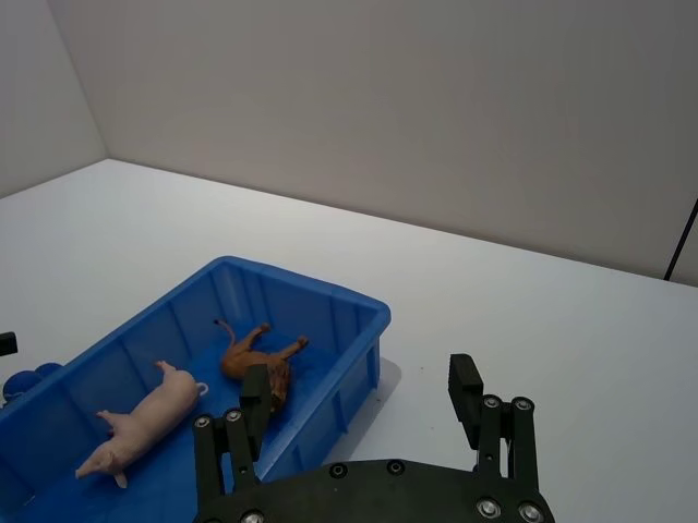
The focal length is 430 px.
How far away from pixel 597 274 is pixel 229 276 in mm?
365

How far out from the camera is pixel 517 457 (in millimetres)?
133

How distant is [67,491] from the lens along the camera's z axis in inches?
11.37

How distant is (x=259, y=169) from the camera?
65.4 centimetres

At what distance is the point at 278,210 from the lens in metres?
0.612

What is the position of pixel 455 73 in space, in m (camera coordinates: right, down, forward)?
(0.110, -0.193, 0.436)

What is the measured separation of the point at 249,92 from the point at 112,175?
353 mm

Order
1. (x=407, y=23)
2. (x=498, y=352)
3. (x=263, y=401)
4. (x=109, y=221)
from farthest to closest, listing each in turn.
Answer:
(x=109, y=221) → (x=407, y=23) → (x=498, y=352) → (x=263, y=401)

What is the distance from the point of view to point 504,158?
45.2cm

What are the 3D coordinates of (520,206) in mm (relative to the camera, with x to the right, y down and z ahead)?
(189, -61, 468)

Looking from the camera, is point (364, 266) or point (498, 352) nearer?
point (498, 352)

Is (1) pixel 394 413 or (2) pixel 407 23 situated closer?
(1) pixel 394 413

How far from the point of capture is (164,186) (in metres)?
0.712

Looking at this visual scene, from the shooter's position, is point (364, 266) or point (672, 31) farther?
point (364, 266)

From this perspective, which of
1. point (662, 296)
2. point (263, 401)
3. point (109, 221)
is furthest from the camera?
point (109, 221)

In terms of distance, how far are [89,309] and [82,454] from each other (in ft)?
0.665

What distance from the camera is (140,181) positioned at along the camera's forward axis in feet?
2.434

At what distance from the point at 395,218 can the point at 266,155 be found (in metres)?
0.217

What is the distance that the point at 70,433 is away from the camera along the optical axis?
296mm

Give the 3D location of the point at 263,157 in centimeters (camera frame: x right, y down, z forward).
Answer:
(-12.5, -15.5, 63.7)

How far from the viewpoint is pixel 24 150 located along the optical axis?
0.740m

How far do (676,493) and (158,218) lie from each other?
2.076 feet

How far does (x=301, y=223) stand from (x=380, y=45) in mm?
237
